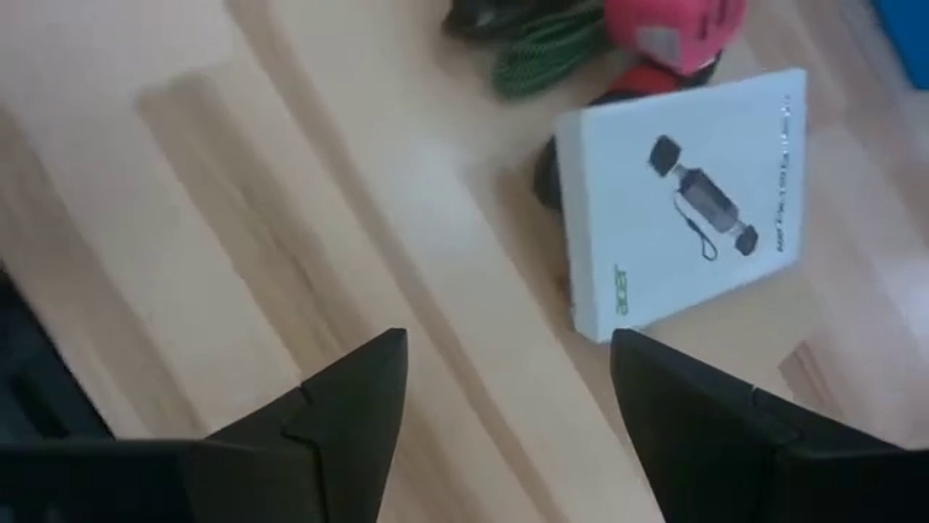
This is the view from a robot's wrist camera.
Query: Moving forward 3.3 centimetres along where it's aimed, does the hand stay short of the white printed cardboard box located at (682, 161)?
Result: Yes
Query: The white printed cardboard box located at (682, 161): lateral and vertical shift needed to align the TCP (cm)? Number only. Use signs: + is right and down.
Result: 7, -3
